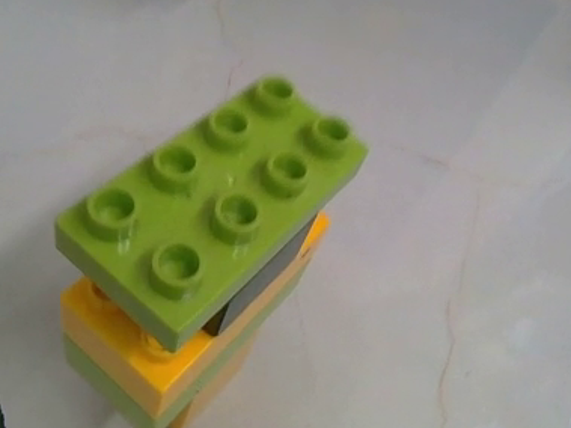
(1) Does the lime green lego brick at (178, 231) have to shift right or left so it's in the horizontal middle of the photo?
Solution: right
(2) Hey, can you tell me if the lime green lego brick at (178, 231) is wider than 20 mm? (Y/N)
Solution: Y
